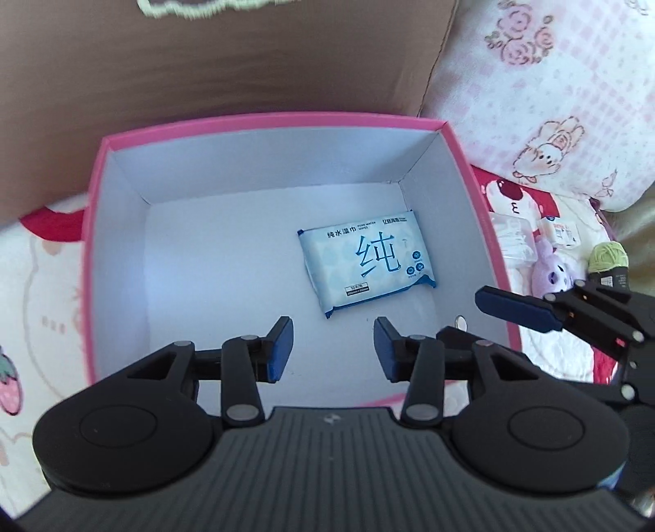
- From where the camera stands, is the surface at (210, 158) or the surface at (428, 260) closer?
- The surface at (210, 158) is closer.
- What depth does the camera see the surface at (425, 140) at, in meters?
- Roughly 0.263 m from the viewpoint.
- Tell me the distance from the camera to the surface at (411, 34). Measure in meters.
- 0.200 m.
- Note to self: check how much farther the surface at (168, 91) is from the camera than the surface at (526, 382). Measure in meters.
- The surface at (168, 91) is 0.130 m farther back.
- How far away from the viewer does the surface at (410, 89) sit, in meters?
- Approximately 0.250 m.
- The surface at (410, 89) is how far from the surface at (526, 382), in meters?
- It comes to 0.266 m.
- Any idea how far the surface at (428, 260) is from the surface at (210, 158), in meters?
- Around 0.221 m, point to point.
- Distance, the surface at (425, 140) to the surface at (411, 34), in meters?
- The distance is about 0.101 m.
